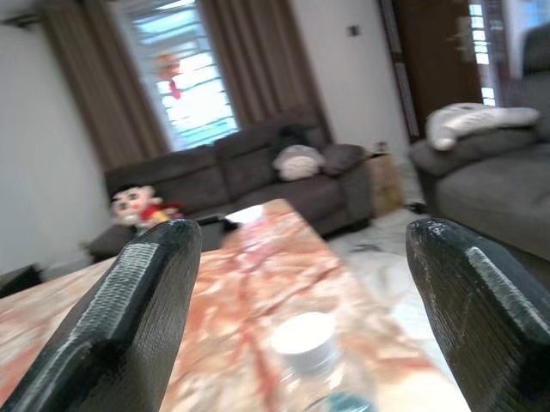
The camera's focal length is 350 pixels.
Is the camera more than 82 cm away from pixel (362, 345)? no
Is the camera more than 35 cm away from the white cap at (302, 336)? no
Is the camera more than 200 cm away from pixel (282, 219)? no
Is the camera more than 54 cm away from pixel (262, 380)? no
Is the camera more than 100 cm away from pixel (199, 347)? no
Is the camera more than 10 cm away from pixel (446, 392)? yes
